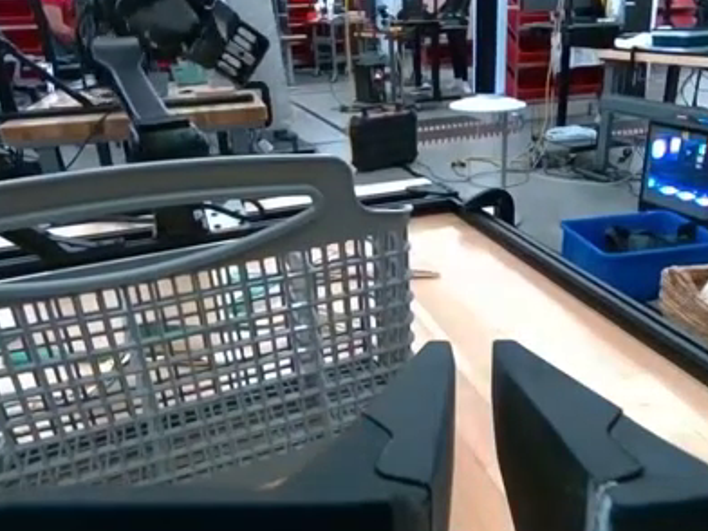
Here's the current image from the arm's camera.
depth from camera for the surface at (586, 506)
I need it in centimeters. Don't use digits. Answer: Six centimetres
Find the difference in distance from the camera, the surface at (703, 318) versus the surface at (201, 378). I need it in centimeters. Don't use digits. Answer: One hundred forty-two centimetres
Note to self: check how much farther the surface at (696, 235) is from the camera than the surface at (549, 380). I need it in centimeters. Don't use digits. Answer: Two hundred thirty-nine centimetres
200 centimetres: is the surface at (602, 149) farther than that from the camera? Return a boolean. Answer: True
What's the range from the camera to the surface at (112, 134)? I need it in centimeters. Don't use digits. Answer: One hundred eighty-five centimetres
